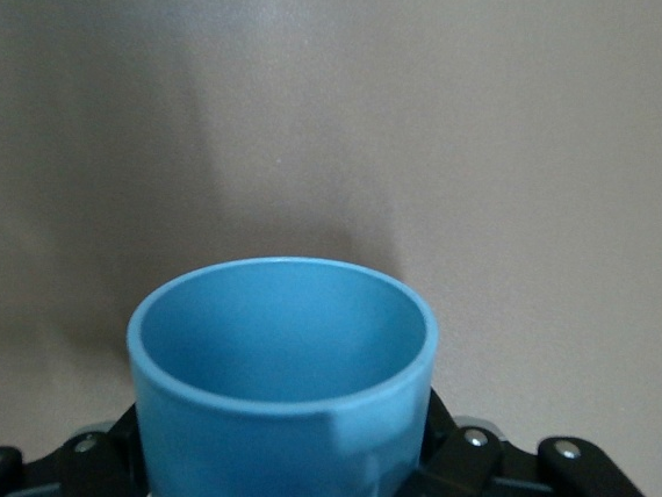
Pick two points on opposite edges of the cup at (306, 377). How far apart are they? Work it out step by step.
Physical size ≈ 6.8 cm
Endpoints: (132, 377), (430, 377)
Size in pixels = 430 - 132 = 298 px
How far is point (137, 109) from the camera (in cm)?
16.1
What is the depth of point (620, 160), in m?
0.192
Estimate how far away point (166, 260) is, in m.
0.166
